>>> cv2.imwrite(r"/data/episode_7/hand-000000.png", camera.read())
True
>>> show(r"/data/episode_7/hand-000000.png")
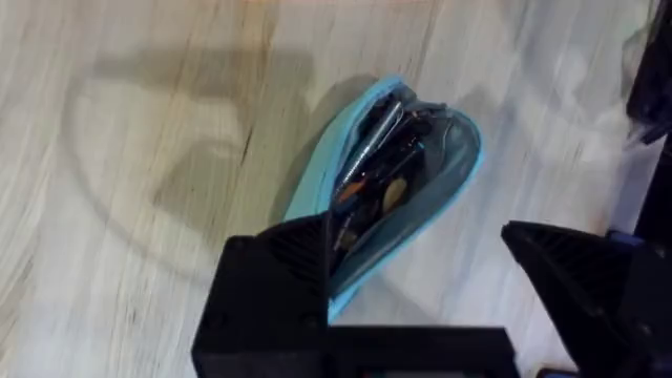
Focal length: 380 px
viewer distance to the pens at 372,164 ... 315 millimetres
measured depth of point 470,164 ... 276 millimetres
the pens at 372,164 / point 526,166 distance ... 186 millimetres
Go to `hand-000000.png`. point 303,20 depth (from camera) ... 321 millimetres
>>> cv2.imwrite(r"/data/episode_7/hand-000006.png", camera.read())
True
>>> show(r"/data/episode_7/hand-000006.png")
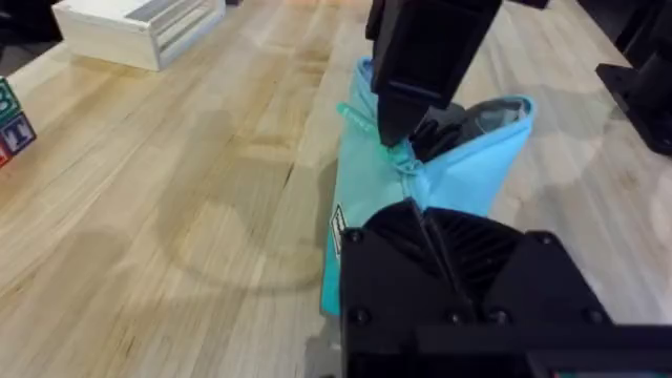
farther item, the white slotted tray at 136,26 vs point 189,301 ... the white slotted tray at 136,26
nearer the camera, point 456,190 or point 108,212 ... point 456,190
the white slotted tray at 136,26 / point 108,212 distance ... 228 millimetres
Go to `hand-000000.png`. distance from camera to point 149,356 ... 335 millimetres
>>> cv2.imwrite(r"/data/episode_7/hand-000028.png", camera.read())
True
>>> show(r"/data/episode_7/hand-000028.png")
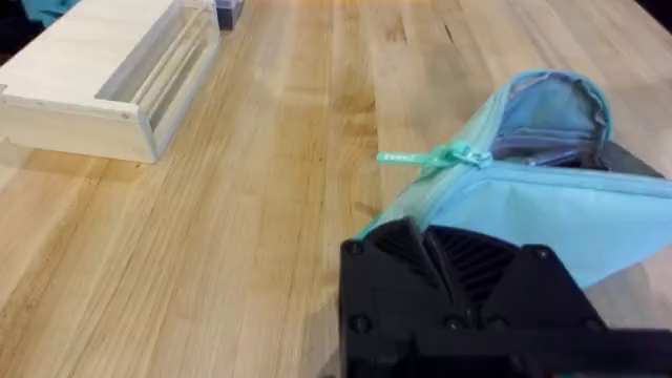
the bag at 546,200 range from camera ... 204 millimetres
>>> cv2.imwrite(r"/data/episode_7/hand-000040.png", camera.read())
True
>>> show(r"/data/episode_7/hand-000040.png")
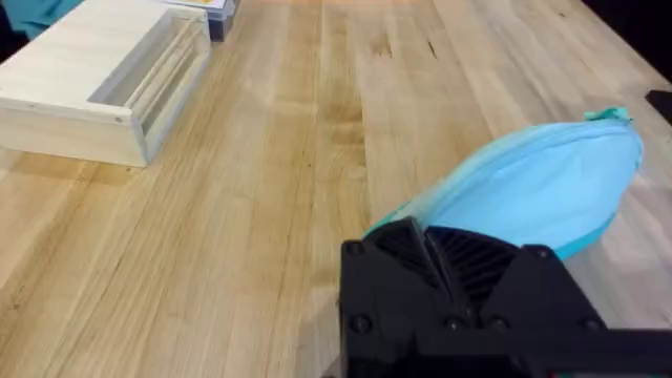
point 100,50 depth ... 313 millimetres
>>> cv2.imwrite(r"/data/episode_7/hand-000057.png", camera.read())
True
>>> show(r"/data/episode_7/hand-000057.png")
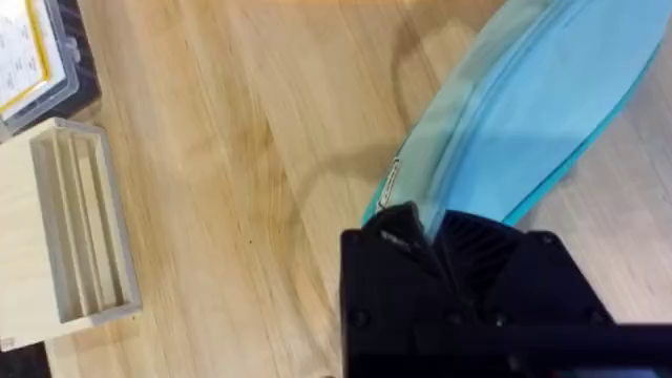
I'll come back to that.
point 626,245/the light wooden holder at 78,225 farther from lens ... the light wooden holder at 78,225
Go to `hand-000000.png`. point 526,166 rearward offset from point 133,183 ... 87 millimetres
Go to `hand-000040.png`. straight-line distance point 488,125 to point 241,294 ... 311 millimetres
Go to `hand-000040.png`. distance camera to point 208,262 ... 258 millimetres
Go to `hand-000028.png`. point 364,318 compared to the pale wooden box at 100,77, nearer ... point 364,318
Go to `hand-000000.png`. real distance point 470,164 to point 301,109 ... 148 millimetres
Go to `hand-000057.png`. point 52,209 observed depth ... 339 millimetres
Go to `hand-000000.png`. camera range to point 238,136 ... 323 millimetres
